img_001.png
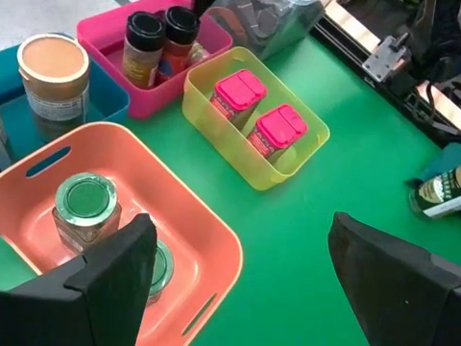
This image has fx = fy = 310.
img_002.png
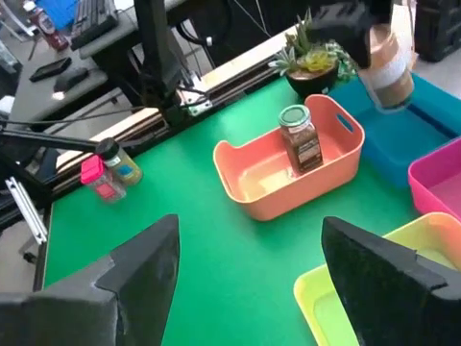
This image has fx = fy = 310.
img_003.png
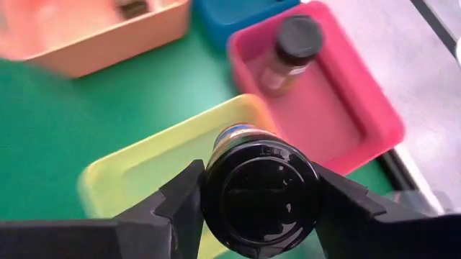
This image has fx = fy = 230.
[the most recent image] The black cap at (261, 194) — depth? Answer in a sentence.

The black cap at (261, 194) appears at a camera distance of 8.2 cm.

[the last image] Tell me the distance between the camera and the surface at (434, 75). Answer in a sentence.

The camera sees the surface at (434, 75) at a depth of 130.6 cm.

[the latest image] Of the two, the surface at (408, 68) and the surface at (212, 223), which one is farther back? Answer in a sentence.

As for the surface at (408, 68) and the surface at (212, 223), the farther away is the surface at (408, 68).

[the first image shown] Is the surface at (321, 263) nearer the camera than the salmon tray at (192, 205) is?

no

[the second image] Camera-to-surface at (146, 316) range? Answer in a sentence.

In camera coordinates, the surface at (146, 316) has a depth of 7.4 cm.

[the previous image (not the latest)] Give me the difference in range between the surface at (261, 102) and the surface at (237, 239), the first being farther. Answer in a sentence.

Relative to the surface at (237, 239), the surface at (261, 102) is further back by 19.6 cm.

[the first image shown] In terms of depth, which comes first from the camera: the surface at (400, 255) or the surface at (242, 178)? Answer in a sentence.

Between the surface at (400, 255) and the surface at (242, 178), the one that comes first in depth is the surface at (400, 255).

